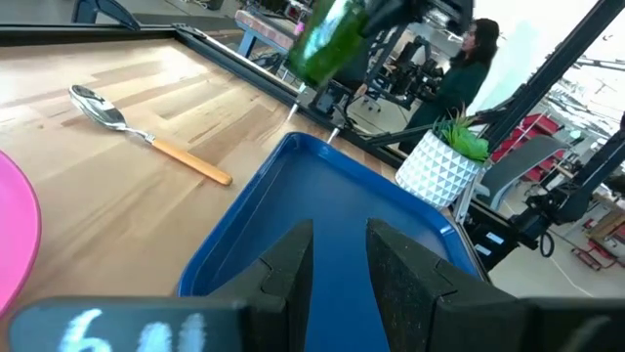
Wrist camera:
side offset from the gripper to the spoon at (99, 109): 9.5 inches to the left
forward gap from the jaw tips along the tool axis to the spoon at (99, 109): 9.5 inches
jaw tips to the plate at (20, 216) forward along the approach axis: 2.8 inches
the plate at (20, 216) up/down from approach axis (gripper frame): 1.2 inches down
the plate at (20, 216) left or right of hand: left
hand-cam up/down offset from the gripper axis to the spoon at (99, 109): 0.4 inches up
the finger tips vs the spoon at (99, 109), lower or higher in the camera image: lower
